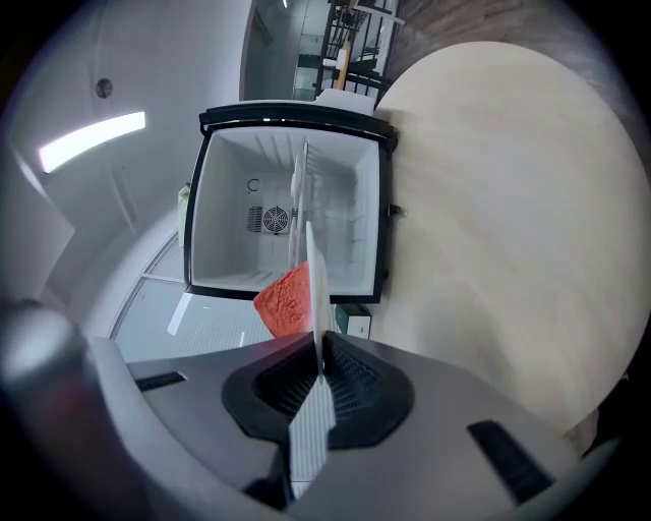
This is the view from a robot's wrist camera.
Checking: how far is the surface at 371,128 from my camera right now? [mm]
293mm
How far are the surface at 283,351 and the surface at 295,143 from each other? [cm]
45.1cm
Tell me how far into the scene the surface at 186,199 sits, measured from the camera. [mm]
295mm
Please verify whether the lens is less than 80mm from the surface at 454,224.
No
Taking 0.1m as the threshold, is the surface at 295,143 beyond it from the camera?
Yes
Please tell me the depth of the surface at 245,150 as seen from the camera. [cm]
35.4cm
